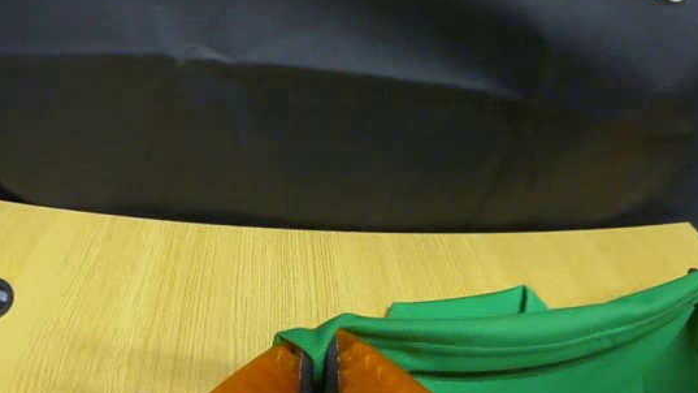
Seen from the camera, the point at (634, 257) lies at a depth of 458 millimetres.
Taking the point at (423, 51) as the reference, the point at (308, 250) is farther away by 69 millimetres.
From the camera's viewpoint, the farther of the point at (148, 316) and the point at (100, 362) is the point at (148, 316).
